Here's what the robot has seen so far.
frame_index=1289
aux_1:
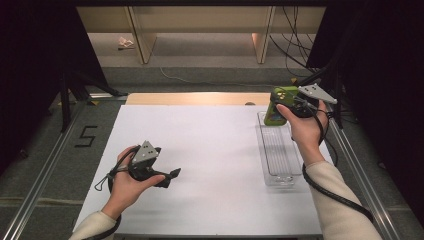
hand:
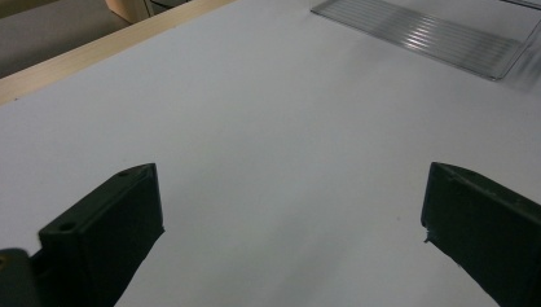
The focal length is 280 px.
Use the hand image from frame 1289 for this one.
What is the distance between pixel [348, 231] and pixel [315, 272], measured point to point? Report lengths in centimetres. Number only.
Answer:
4
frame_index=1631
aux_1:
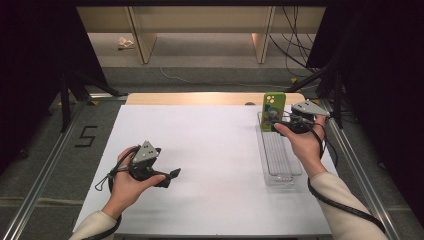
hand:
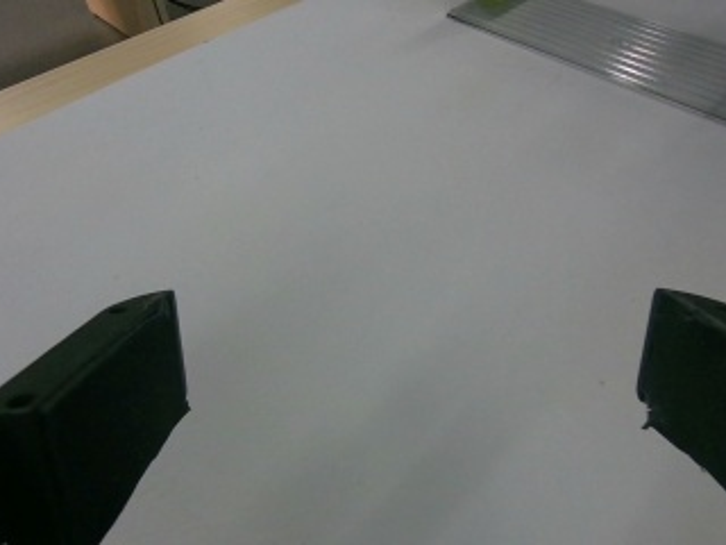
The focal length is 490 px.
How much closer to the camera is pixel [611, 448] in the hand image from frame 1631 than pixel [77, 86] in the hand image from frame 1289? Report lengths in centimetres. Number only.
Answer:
12
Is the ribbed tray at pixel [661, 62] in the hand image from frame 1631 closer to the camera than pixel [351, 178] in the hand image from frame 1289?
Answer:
no
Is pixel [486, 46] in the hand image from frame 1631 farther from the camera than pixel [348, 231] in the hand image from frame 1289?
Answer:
yes
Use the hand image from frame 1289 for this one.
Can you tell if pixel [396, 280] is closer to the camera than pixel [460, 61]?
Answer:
yes
